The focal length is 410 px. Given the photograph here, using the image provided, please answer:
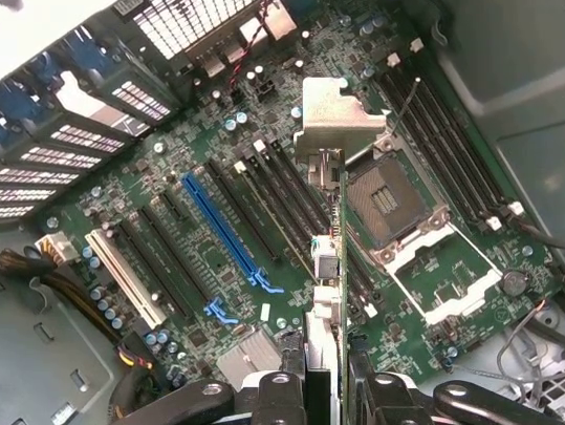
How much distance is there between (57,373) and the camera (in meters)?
0.255

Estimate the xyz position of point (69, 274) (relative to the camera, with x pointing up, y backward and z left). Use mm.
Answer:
(-47, -317, 161)

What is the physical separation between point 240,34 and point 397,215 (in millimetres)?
175

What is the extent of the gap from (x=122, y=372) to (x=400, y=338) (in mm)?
217

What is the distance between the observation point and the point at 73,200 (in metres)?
0.321

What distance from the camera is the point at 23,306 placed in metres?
0.266

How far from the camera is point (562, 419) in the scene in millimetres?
287

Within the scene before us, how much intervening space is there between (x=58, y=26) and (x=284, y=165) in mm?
177

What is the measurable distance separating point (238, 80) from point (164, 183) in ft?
0.314

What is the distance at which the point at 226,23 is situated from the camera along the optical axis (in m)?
0.282

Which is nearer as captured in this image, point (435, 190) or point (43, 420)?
point (43, 420)

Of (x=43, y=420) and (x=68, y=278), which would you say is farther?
(x=68, y=278)

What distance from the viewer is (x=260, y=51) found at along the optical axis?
0.305 meters

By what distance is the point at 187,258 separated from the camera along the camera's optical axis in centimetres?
32.1

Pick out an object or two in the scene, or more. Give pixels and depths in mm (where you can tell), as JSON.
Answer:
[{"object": "CPU socket", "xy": [386, 197], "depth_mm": 317}, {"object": "gpu", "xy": [329, 255]}, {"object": "motherboard", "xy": [144, 181], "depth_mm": 320}]

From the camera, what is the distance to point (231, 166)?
31.8 centimetres

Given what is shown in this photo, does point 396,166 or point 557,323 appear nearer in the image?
point 396,166

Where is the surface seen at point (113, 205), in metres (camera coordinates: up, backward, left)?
(0.005, -0.321, 0.129)
